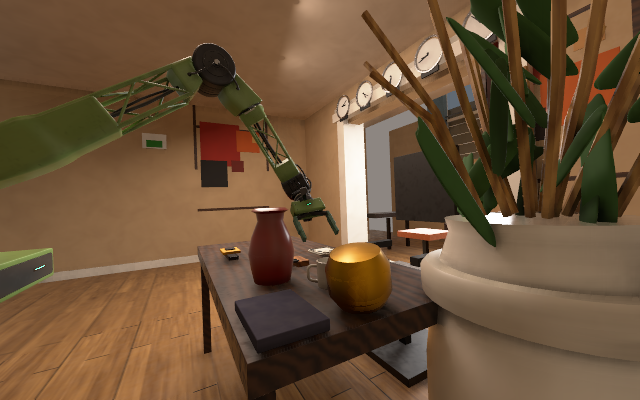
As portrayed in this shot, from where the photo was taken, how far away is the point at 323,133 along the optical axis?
17.006ft

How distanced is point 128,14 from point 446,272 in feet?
11.591

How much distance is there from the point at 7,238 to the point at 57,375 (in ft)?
11.365

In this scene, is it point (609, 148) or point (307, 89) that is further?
point (307, 89)

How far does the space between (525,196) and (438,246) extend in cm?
525.2

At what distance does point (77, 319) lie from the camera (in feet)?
8.050

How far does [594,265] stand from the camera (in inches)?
19.57

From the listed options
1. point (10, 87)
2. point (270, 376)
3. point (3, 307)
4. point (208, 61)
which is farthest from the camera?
point (10, 87)

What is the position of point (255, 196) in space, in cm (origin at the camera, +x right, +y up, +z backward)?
(-136.4, 7.4, -534.4)

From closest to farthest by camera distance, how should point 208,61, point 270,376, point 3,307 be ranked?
point 270,376, point 208,61, point 3,307

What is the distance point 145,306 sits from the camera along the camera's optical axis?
271.3 centimetres

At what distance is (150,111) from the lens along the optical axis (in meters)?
0.661

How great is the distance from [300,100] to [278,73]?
1.060 metres

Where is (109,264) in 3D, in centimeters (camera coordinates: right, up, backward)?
(-346.3, -106.1, -415.7)

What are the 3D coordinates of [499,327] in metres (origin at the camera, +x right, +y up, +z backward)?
(0.376, -0.267, -0.529)

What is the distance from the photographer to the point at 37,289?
345.0 cm

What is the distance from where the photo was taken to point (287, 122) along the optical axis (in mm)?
5733

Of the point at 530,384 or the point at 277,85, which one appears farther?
the point at 277,85

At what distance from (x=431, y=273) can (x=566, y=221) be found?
12.89 inches

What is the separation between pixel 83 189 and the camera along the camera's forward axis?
4.023m

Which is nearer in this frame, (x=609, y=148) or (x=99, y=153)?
(x=609, y=148)

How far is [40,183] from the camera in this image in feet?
12.432

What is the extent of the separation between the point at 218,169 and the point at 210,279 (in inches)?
170.57
